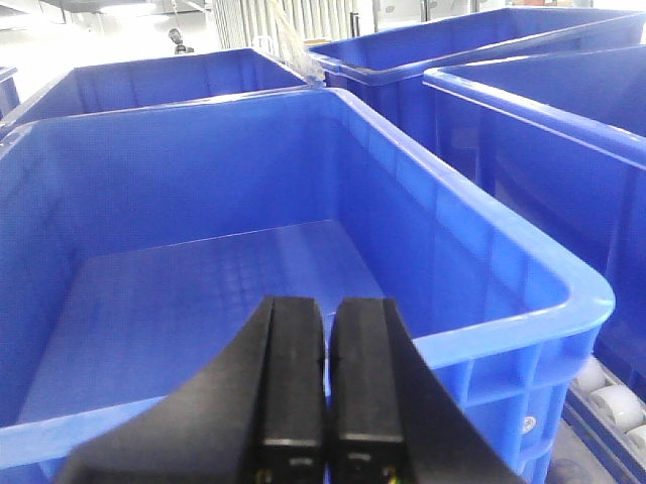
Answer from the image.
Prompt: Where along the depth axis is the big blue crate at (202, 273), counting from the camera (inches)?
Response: 20.2 inches

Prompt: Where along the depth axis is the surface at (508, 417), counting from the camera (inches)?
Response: 7.6 inches

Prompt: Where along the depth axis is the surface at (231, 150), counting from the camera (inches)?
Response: 21.2 inches

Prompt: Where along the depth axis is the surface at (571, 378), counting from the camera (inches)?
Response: 7.5 inches

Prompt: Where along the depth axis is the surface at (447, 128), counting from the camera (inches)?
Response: 22.5 inches

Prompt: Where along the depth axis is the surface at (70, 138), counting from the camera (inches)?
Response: 19.5 inches

